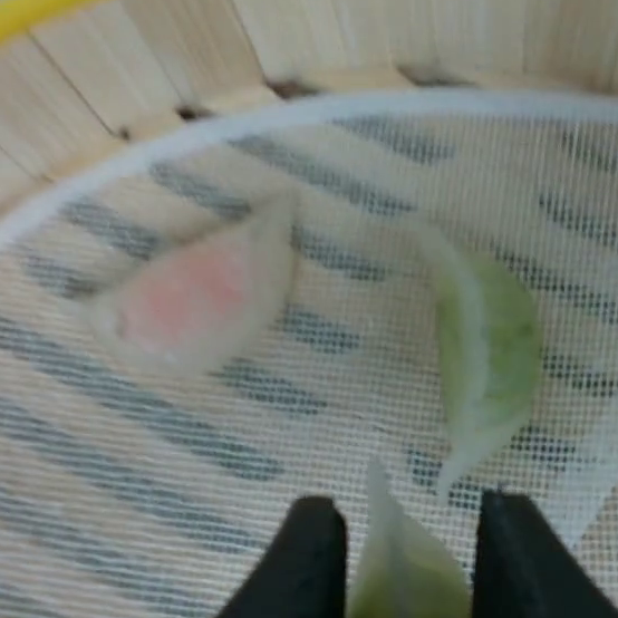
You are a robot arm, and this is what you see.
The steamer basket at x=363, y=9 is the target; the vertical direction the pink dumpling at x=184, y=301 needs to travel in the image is up.
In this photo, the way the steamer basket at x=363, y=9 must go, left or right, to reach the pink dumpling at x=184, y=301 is left.
